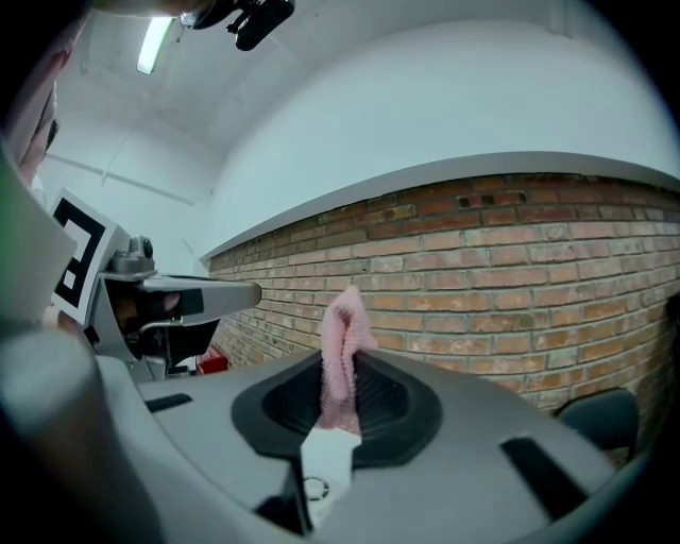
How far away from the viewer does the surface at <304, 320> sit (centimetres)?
65.0 cm.
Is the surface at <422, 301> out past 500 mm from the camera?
No.
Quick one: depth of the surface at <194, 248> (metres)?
Roughly 1.570 m.
